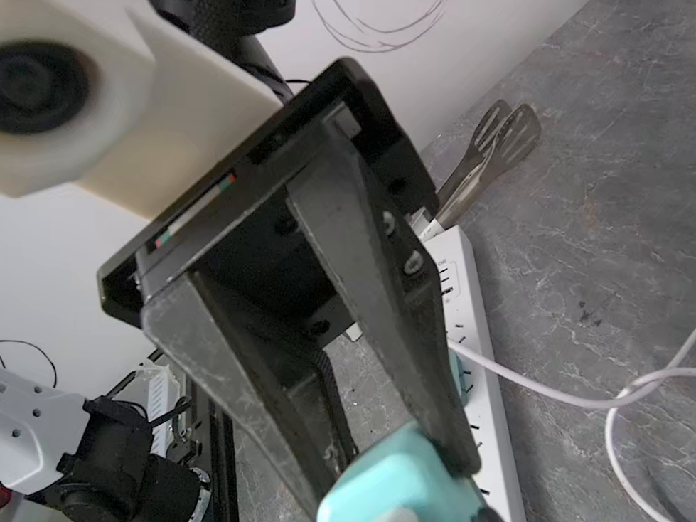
<question>Is the spot at pixel (66, 496) further back in the scene than the spot at pixel (553, 393)?
A) Yes
B) No</question>
<answer>A</answer>
<question>From this vantage point, how far off is the spot at pixel (282, 442)?
A) 0.019m
B) 0.065m
C) 0.121m
D) 0.035m</question>
<answer>C</answer>
<question>Could you check which is nearer to the camera, the spot at pixel (116, 279) or the spot at pixel (676, 283)?
A) the spot at pixel (676, 283)
B) the spot at pixel (116, 279)</question>
<answer>B</answer>
<question>Estimate depth: the spot at pixel (581, 55).
A) 5.846m
B) 1.269m
C) 0.591m
D) 2.723m</question>
<answer>C</answer>
